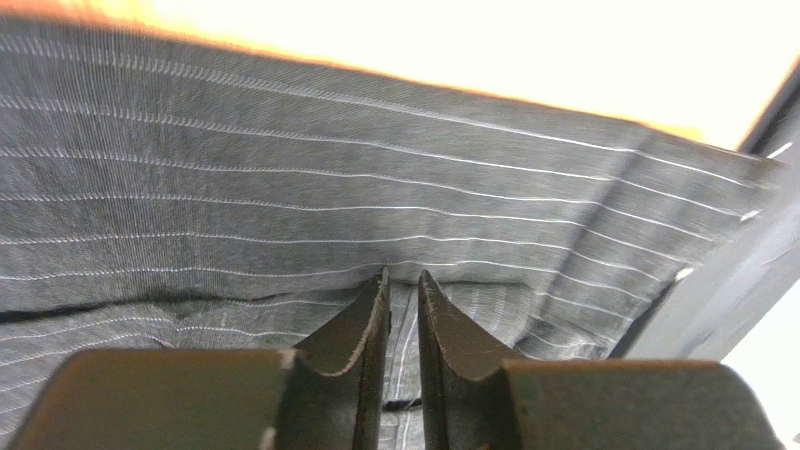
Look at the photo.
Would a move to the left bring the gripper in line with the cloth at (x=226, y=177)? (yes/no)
yes
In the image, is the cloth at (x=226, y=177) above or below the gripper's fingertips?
above
